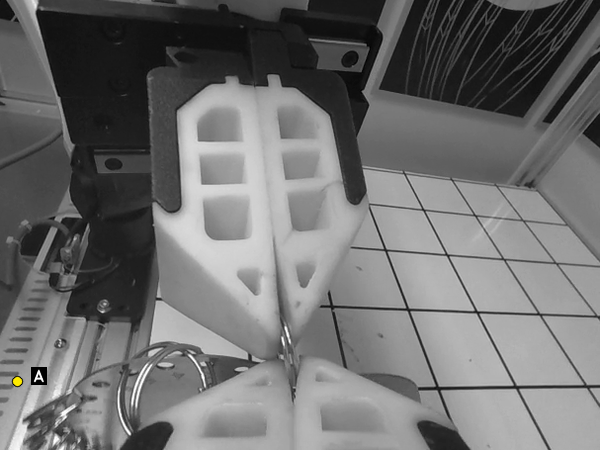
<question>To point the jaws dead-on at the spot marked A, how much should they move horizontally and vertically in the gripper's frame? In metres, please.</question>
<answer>0.228 m left, then 0.183 m down.</answer>
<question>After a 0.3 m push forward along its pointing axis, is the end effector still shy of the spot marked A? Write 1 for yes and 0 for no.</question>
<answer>0</answer>
